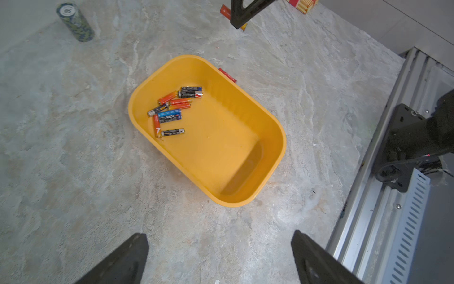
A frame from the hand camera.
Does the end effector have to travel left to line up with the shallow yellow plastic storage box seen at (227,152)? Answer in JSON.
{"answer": false}
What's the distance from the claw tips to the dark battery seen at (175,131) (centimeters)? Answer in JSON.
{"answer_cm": 23.3}
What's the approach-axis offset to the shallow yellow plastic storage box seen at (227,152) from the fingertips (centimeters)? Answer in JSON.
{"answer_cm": 20.5}
